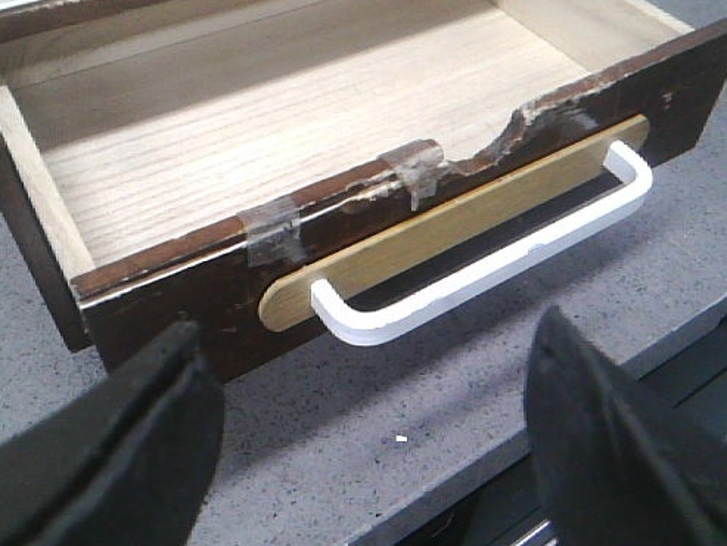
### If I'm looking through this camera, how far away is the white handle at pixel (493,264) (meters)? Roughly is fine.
0.28 m

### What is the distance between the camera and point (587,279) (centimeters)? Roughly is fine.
46 cm

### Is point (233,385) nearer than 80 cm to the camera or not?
yes

